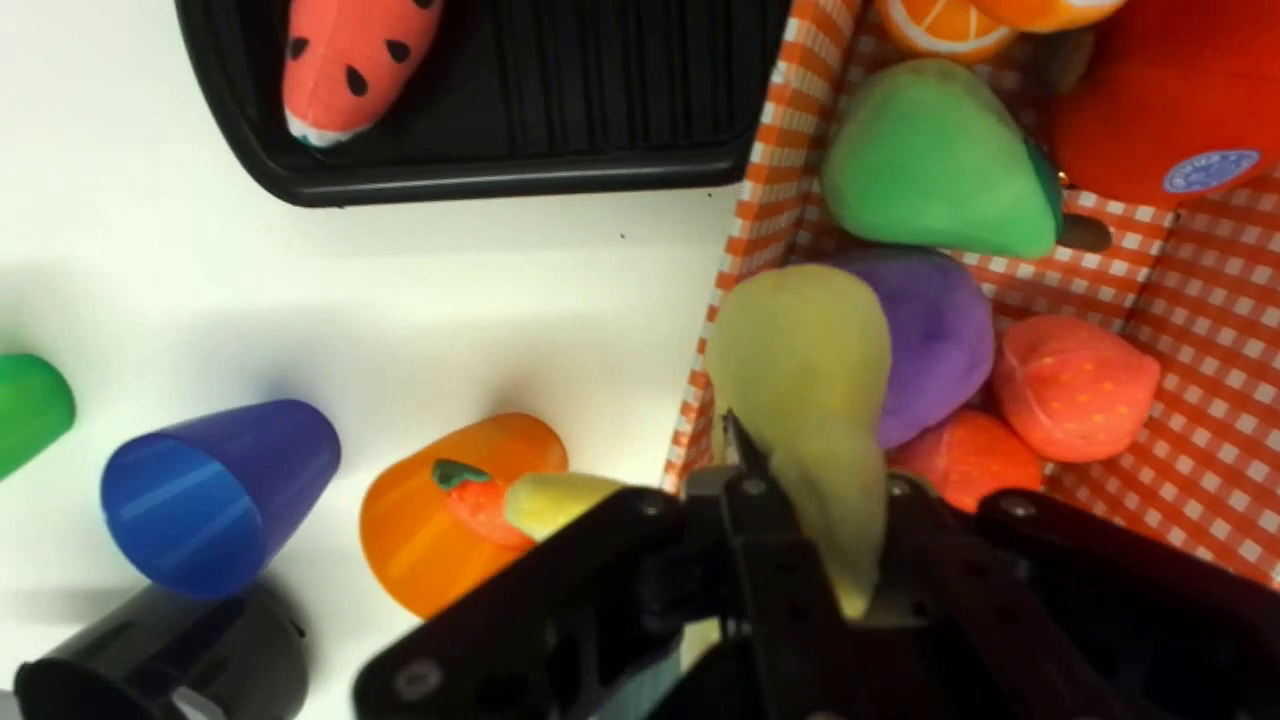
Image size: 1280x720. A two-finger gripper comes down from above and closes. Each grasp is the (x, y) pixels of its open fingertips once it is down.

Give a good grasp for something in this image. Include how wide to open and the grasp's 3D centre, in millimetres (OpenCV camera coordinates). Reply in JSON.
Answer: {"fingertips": [[166, 409], [287, 565]], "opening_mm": 90, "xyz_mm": [-192, 59, 340]}

